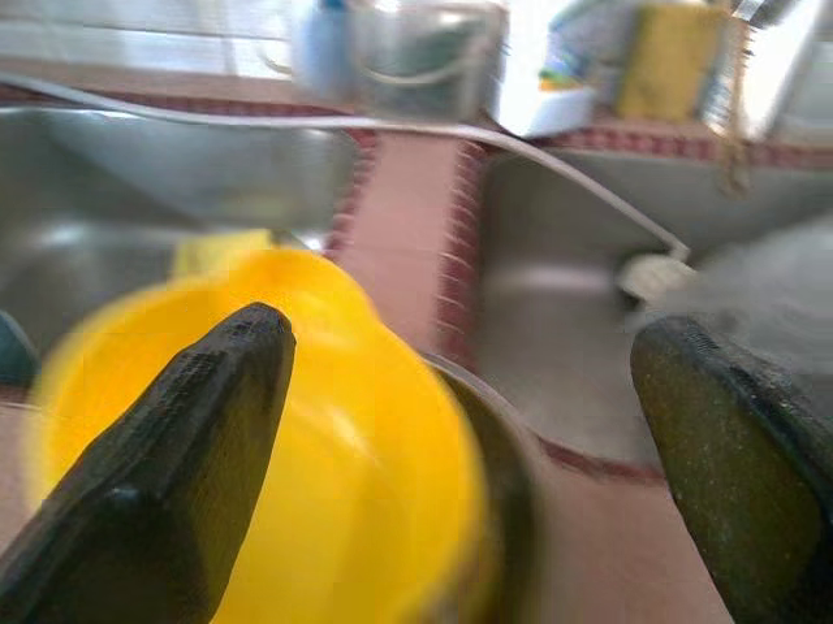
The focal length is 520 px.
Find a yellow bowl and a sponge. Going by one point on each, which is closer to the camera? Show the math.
Yellow bowl: at (368, 523), depth ≈ 15.2 cm
Sponge: at (674, 48), depth ≈ 44.2 cm
Depths: 15.2 < 44.2
Answer: yellow bowl
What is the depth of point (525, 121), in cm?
42.8
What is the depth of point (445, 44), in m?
0.391
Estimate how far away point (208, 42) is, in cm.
51.8
